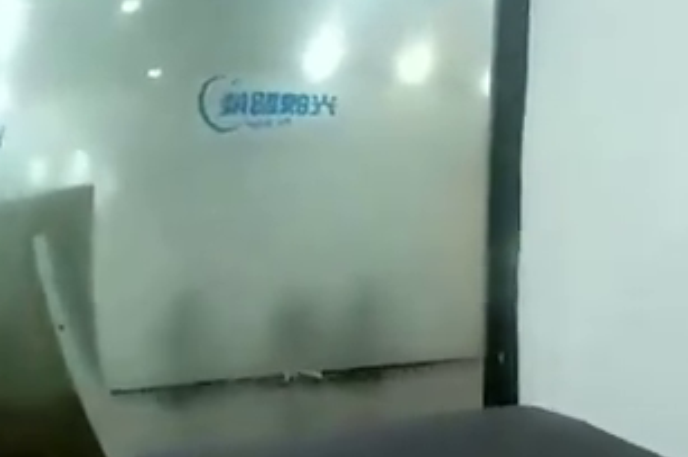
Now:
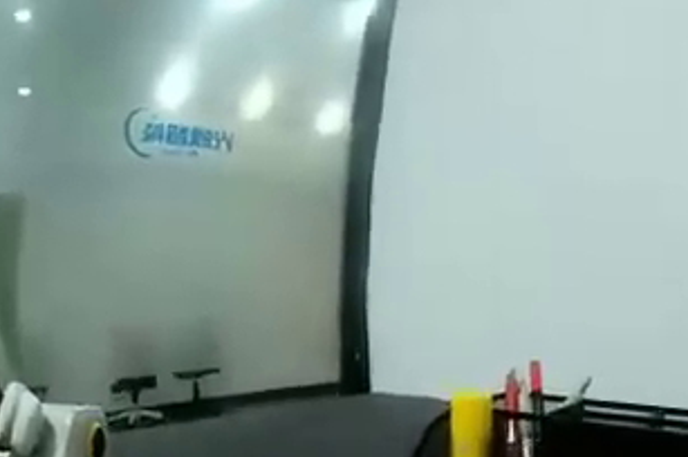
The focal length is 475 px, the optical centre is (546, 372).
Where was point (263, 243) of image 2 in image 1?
[382, 220]
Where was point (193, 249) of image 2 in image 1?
[292, 231]
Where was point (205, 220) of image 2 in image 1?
[305, 197]
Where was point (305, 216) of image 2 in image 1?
[437, 187]
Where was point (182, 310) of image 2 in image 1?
[280, 302]
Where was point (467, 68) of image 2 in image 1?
out of view
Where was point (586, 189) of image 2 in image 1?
out of view
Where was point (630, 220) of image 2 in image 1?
out of view
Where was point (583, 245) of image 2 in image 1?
out of view
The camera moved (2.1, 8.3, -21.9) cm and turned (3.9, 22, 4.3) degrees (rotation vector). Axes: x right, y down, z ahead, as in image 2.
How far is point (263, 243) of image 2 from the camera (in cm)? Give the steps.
Match in image 1: (382, 220)
Lens distortion: too large to triangulate
Depth ≈ 81.2 cm
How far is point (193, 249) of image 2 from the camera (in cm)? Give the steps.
Match in image 1: (292, 231)
Lens distortion: too large to triangulate
Depth ≈ 69.0 cm
